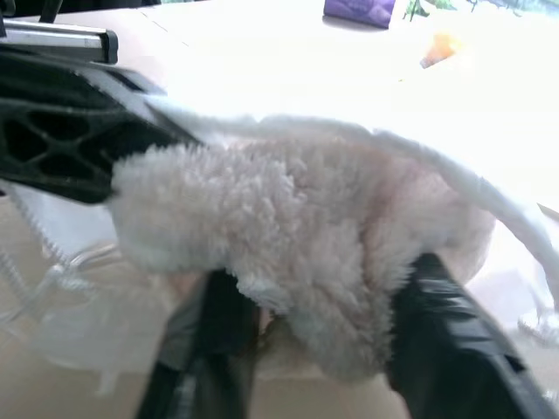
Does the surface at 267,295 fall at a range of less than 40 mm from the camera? no
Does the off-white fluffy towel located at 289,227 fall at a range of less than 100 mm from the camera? yes
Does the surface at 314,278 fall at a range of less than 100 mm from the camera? yes
